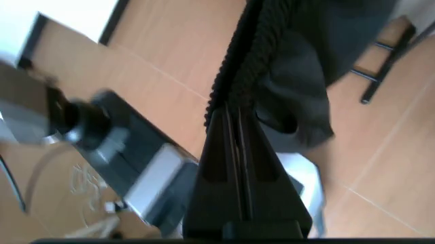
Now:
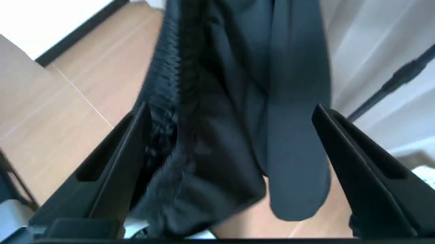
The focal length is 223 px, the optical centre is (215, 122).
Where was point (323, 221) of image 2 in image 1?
[416, 133]
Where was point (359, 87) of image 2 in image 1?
out of view
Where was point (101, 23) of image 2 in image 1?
out of view
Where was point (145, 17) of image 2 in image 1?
out of view
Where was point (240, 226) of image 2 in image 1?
[323, 153]
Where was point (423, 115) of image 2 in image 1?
out of view
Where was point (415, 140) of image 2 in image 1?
out of view
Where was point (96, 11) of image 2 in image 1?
out of view
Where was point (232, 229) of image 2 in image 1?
[315, 156]
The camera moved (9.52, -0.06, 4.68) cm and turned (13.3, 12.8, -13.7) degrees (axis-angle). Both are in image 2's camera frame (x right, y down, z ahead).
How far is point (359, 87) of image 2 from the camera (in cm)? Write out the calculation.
In image 1: out of view, so can't triangulate
Depth ≈ 85.8 cm
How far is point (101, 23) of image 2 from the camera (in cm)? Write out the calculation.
In image 1: out of view, so can't triangulate
Depth ≈ 174.0 cm
